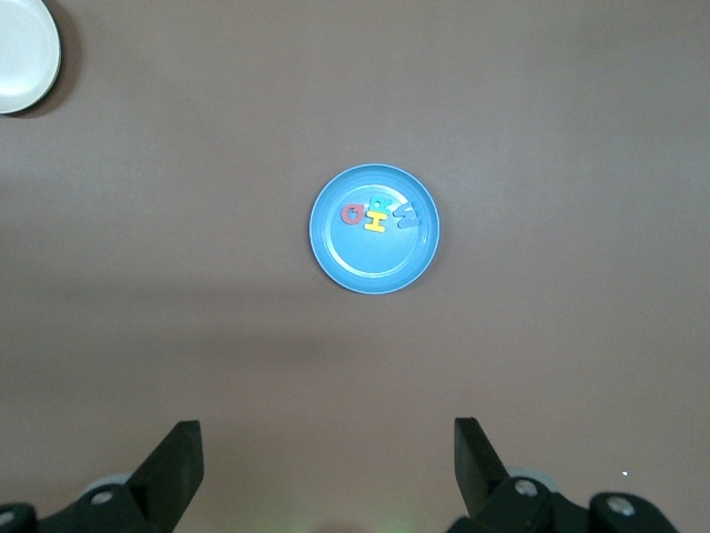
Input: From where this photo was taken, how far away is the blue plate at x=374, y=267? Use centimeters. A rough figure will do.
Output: 68 cm
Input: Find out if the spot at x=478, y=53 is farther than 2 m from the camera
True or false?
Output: false
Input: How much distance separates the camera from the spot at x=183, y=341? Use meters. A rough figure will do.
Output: 0.70 m
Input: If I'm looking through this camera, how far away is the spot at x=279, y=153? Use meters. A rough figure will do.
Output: 0.67 m
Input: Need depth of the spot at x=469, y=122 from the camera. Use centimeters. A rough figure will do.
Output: 66 cm
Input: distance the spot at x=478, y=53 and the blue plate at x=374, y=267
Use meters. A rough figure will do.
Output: 0.36 m
